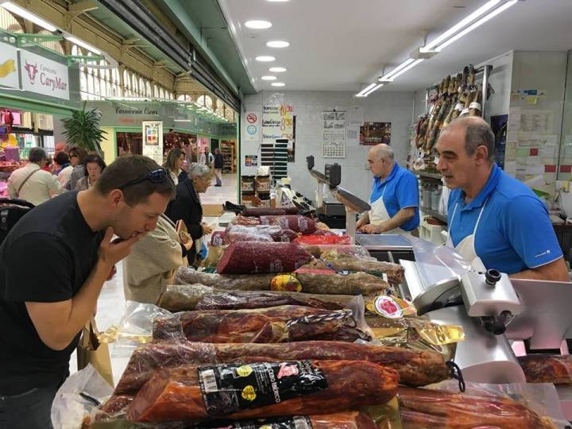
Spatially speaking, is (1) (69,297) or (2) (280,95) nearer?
(1) (69,297)

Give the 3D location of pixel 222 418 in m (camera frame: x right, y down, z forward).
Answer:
(-0.12, 0.39, 0.87)

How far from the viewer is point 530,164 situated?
6.49 metres

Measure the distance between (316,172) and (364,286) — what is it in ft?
8.28

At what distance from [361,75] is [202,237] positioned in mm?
4765

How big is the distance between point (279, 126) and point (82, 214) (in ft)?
30.0

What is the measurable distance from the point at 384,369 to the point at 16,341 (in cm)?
144

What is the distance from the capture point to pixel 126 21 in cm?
312

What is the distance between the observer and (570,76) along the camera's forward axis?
20.6 feet

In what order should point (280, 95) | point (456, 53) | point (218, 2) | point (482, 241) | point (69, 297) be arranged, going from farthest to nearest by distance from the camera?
1. point (280, 95)
2. point (456, 53)
3. point (218, 2)
4. point (482, 241)
5. point (69, 297)

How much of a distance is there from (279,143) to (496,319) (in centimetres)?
952

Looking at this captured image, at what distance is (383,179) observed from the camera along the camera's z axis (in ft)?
16.2

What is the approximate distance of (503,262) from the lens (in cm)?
223

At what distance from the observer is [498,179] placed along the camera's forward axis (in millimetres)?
2330

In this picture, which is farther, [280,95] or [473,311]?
[280,95]

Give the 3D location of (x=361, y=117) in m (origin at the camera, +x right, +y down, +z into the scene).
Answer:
(1.73, -2.23, 10.59)

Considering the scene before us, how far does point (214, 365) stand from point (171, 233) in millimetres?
2660

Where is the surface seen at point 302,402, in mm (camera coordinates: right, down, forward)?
(31, 360, 880)

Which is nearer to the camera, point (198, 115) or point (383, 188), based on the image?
point (383, 188)

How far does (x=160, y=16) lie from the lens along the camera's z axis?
4.37 meters

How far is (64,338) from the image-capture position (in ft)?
5.29

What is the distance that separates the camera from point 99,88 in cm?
1309

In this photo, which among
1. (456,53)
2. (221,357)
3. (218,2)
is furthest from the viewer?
(456,53)
